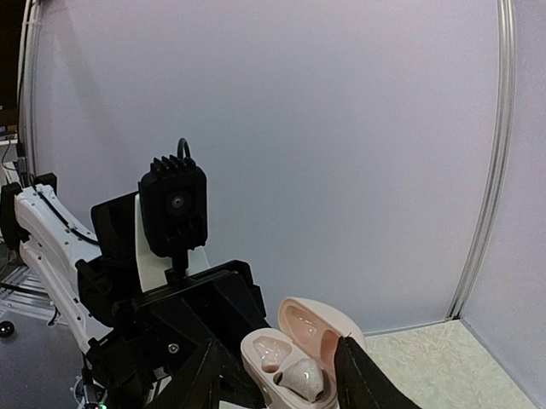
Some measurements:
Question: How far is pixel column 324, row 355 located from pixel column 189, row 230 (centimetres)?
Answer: Best guess: 10.2 cm.

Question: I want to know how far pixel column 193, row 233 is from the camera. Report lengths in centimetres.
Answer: I'd estimate 16.2 cm.

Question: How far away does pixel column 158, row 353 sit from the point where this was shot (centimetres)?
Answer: Close to 15.2 cm.

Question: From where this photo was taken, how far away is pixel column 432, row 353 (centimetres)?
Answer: It's 51.4 cm away.

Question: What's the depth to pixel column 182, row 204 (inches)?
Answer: Looks like 6.0 in.

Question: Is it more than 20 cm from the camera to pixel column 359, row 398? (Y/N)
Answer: N.

